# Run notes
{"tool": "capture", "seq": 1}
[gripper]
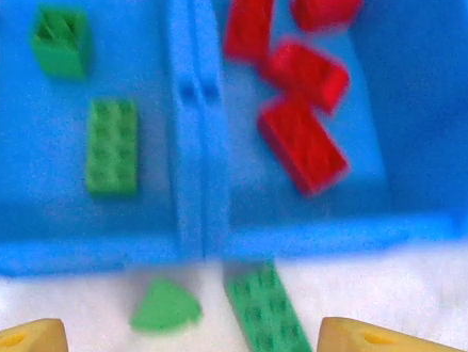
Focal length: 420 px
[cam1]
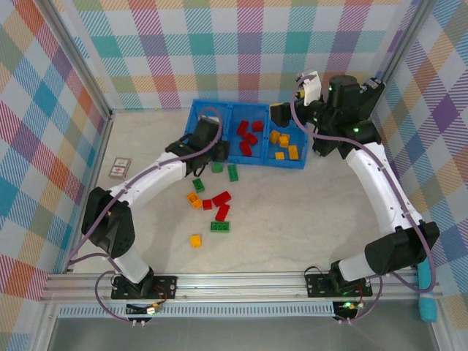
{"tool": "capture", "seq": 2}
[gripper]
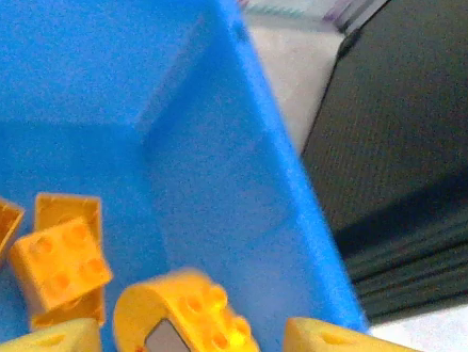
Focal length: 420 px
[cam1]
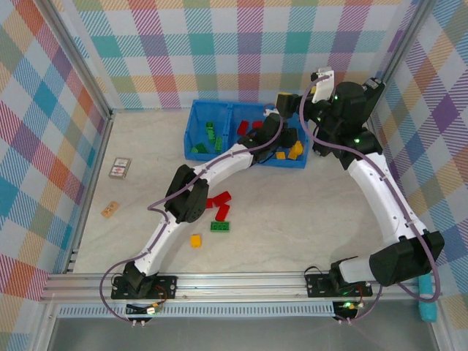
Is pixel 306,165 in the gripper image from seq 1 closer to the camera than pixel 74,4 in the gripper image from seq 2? no
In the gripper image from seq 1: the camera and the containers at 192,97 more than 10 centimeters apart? yes
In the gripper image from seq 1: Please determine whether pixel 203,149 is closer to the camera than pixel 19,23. yes
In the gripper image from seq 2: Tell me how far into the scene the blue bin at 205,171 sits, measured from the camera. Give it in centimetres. 21.0 centimeters
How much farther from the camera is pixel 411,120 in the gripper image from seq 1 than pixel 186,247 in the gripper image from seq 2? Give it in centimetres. 6.7 centimeters
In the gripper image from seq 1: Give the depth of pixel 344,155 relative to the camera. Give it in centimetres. 31.1 centimeters
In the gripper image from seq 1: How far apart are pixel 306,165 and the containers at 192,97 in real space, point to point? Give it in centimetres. 11.8 centimeters
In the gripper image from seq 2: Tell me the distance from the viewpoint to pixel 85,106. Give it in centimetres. 23.1 centimeters
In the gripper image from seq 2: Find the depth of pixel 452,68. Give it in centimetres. 21.3 centimeters
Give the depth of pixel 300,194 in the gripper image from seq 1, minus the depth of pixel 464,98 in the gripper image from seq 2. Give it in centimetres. 10.9 centimeters
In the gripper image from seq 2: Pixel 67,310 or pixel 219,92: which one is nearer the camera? pixel 67,310
